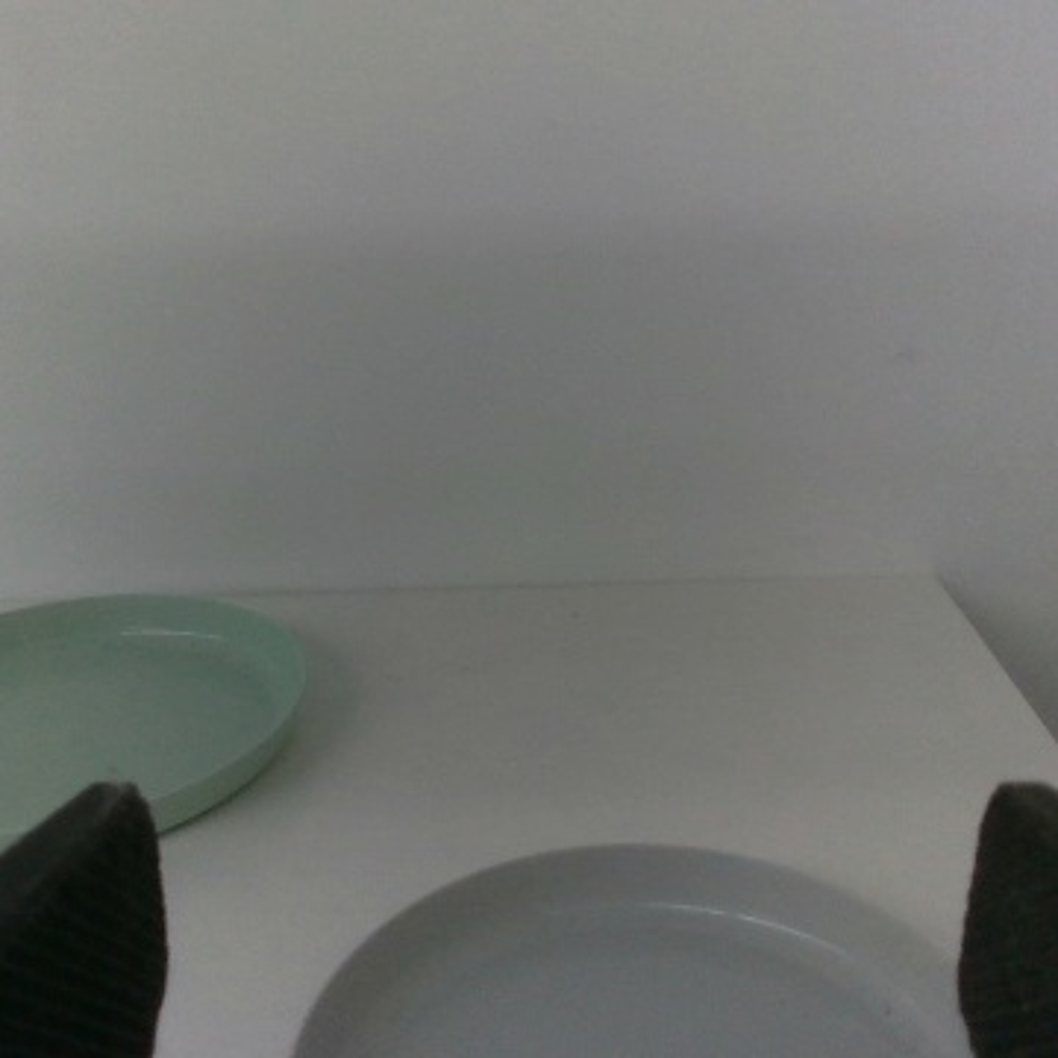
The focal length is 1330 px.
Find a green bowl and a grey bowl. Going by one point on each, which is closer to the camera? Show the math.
Green bowl: pixel (60, 721), depth ≈ 53.0 cm
Grey bowl: pixel (627, 956), depth ≈ 39.6 cm
Compare the depths: 39.6 < 53.0
Answer: grey bowl
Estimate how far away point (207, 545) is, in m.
0.659
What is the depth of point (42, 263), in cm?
60.2
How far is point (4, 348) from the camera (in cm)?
61.6
